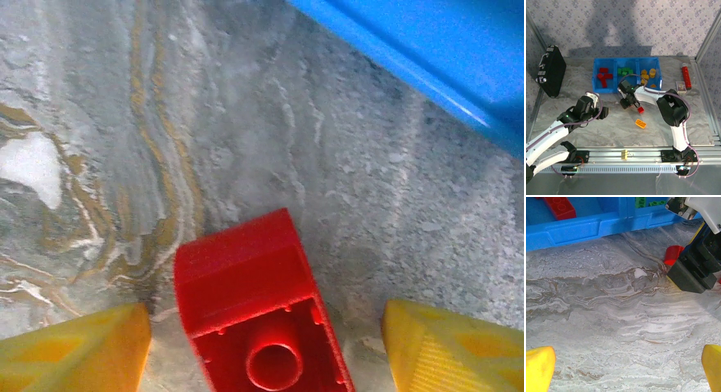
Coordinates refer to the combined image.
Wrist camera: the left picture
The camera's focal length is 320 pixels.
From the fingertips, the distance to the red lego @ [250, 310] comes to 2.4 centimetres.
